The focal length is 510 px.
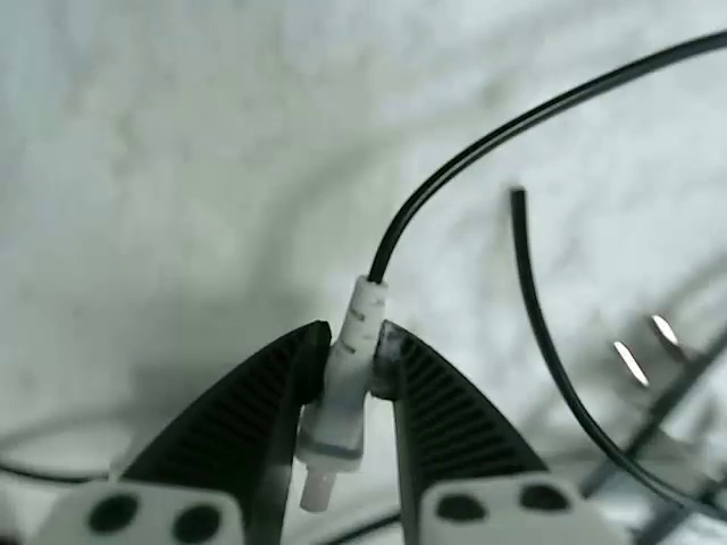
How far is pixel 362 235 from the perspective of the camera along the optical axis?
0.448 feet

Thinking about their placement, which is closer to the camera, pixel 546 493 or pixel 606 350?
pixel 546 493

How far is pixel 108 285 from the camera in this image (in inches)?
5.65

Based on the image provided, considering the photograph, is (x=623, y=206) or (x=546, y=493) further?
(x=623, y=206)

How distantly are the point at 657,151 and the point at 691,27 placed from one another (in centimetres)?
2.8

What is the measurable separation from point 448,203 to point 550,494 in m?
0.076

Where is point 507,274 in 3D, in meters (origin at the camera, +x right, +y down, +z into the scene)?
(0.036, 0.000, 0.139)

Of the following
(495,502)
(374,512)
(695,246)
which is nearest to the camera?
(495,502)

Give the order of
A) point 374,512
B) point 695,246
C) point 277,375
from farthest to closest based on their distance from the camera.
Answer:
point 374,512, point 695,246, point 277,375

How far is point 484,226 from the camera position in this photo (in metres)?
0.135

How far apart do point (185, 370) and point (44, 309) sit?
0.043 meters

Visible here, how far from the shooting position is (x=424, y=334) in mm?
146

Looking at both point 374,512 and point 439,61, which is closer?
point 439,61

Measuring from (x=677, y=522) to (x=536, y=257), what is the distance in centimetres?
8.5

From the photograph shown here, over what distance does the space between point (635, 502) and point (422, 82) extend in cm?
12.7

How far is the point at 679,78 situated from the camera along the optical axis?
0.121 metres

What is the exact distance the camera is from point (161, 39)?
0.398ft

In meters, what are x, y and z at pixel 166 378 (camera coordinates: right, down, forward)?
(-0.062, 0.032, 0.153)

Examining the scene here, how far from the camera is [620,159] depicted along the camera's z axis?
12.8cm

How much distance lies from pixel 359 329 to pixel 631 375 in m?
0.084

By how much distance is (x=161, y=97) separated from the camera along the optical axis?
0.126 metres

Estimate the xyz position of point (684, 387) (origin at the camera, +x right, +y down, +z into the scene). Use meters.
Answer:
(0.083, 0.031, 0.137)

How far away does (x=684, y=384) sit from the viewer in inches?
5.41
